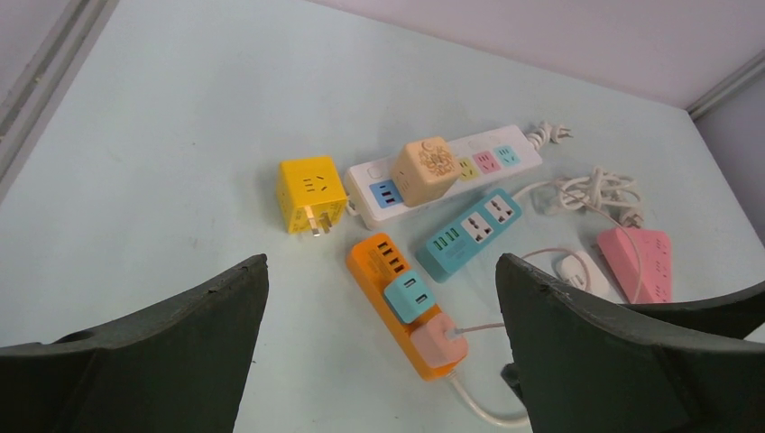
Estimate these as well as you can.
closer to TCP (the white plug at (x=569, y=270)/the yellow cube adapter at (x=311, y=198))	The yellow cube adapter
